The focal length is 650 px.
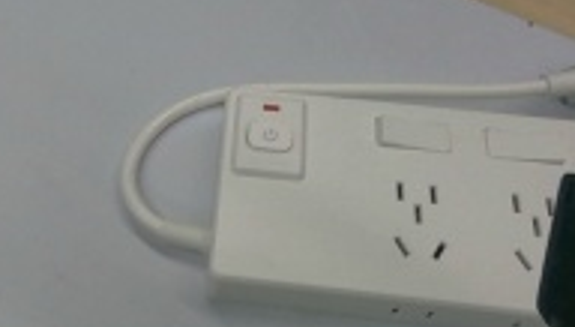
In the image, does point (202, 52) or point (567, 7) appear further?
point (567, 7)

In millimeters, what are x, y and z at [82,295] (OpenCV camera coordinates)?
(-81, 52, 247)

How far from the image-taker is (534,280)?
255 millimetres

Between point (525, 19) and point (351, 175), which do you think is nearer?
point (351, 175)

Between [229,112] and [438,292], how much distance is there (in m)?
0.10

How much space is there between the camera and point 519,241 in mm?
261

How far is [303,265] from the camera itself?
0.800 feet

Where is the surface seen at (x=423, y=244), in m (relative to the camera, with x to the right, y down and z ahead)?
(0.049, 0.030, 0.255)

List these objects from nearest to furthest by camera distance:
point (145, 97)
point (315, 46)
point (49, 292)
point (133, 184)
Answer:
1. point (49, 292)
2. point (133, 184)
3. point (145, 97)
4. point (315, 46)

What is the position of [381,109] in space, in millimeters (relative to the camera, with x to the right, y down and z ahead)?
(38, -23, 284)

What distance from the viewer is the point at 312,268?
0.800 ft

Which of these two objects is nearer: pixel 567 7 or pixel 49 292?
pixel 49 292

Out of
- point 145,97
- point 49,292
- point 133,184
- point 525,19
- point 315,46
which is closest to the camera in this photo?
point 49,292

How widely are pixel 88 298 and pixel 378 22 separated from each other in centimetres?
19.8

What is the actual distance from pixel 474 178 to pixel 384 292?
6.2 cm

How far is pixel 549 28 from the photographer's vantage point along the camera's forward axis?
1.266ft

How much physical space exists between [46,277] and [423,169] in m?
0.16

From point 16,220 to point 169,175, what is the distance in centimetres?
6.8

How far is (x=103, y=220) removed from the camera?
0.27 meters

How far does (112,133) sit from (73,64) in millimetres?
45

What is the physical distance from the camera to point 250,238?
0.806 ft

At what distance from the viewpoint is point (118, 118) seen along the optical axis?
0.954 ft

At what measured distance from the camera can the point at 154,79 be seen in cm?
30.5
